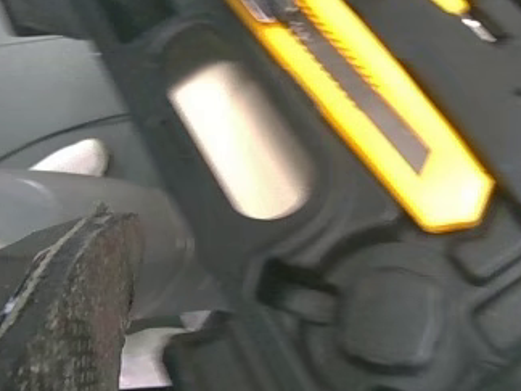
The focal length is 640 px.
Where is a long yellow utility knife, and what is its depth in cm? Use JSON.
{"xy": [369, 97], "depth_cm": 20.2}
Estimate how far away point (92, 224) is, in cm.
8.4
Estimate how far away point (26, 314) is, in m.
0.064
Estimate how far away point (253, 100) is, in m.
0.228
